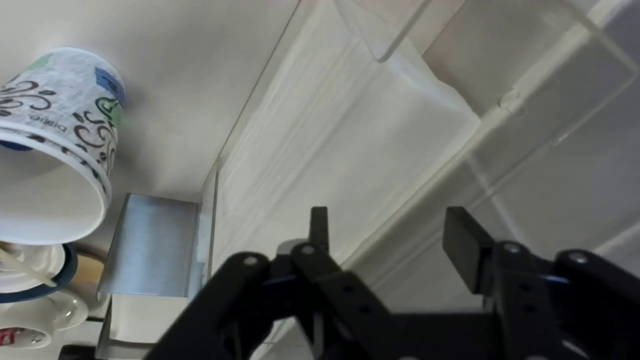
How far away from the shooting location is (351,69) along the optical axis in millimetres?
176

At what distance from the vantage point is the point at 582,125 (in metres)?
0.194

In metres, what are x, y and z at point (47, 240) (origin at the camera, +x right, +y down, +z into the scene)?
(-0.171, 0.037, 0.229)

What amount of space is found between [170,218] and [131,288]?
8.0 cm

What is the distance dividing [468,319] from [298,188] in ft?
0.430

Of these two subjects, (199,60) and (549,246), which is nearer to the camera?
(549,246)

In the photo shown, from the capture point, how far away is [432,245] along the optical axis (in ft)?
0.874

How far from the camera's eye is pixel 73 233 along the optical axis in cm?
23.2

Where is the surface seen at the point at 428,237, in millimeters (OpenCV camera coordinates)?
(78, 41, 270)

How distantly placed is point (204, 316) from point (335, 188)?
0.129 metres

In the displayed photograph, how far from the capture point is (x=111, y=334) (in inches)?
15.02

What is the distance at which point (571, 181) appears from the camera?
0.637ft

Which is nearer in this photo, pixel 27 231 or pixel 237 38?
pixel 27 231

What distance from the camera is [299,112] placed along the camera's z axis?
21.5 centimetres

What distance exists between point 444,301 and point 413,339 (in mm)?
187

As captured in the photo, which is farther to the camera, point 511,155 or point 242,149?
point 242,149

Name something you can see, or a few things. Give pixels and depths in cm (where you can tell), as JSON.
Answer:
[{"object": "white serviettes", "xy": [320, 150], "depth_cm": 19.2}, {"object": "clear holder", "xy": [382, 56]}]

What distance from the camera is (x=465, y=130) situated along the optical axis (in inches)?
7.88
